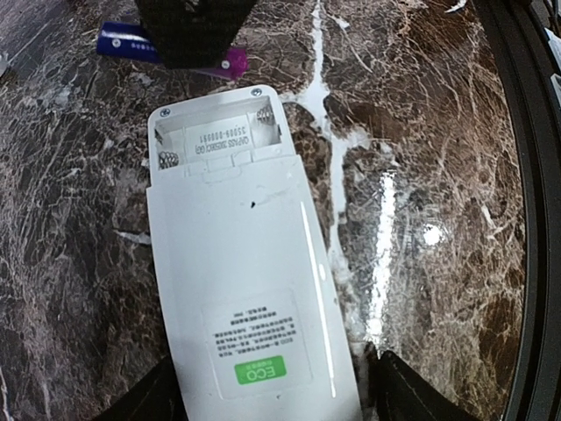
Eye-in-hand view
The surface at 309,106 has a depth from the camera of 123mm.
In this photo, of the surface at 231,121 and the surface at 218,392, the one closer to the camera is the surface at 218,392.
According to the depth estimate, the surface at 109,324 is 100mm from the camera.
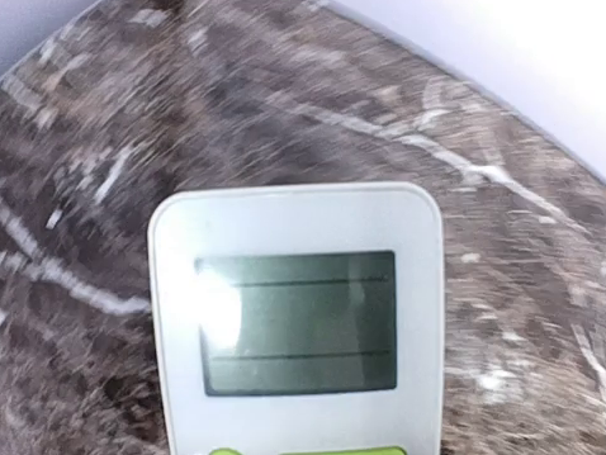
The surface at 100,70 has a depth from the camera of 281mm.
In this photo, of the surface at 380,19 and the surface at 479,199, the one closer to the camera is the surface at 479,199.
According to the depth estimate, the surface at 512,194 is 314mm from the camera.
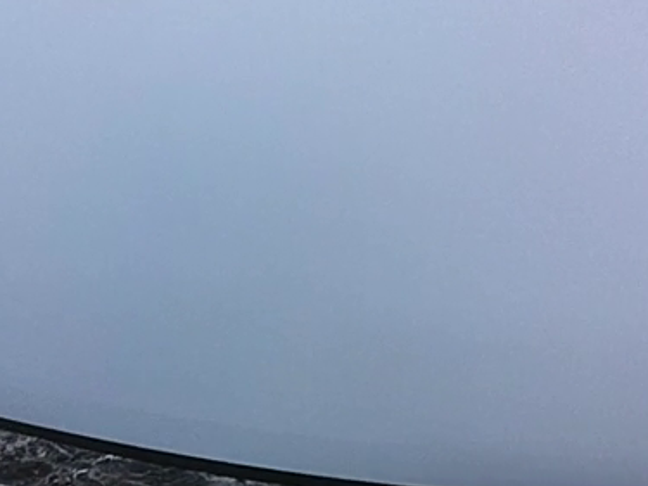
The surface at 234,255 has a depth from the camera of 478mm.
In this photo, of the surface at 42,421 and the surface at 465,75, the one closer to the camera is the surface at 465,75.
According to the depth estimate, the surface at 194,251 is 485mm from the camera.
